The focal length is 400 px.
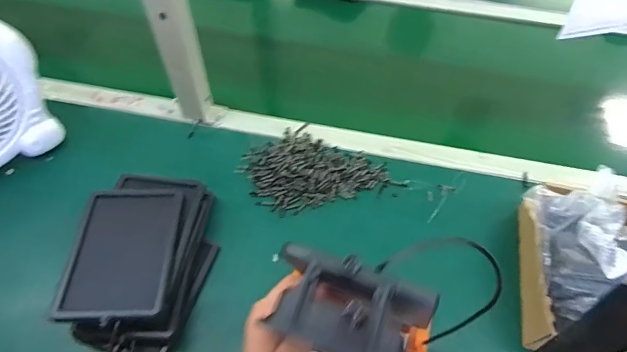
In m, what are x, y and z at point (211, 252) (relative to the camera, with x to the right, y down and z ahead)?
(-0.138, 0.104, 0.542)

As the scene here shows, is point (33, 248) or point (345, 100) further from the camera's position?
point (345, 100)

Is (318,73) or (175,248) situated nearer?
(175,248)

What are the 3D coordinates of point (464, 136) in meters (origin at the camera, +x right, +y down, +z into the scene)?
(0.779, -0.204, 2.054)

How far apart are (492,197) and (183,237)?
1.503 feet

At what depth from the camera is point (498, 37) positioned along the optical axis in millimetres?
1812

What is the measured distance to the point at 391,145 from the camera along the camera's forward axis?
68.8 centimetres

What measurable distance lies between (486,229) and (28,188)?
2.340 ft

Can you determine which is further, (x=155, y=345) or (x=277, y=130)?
(x=277, y=130)

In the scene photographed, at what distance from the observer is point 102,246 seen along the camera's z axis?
1.570 ft

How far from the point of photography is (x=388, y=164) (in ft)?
2.10

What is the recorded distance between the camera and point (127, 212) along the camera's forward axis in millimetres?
504

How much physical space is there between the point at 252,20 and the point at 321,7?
230 mm

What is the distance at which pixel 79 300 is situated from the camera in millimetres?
440

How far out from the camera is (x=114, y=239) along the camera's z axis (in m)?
0.49

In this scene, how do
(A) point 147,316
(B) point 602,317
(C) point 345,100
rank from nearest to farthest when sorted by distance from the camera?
(B) point 602,317 → (A) point 147,316 → (C) point 345,100

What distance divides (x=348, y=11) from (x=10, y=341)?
1153 mm

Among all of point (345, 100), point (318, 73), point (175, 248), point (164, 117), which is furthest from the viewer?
point (345, 100)

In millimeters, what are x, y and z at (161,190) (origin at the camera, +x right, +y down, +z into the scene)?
(-199, 19, 522)

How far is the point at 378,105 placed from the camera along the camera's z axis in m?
1.59

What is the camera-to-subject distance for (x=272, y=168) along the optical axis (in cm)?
62.5

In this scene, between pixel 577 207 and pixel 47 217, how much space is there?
760mm

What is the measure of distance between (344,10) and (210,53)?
43.9 centimetres
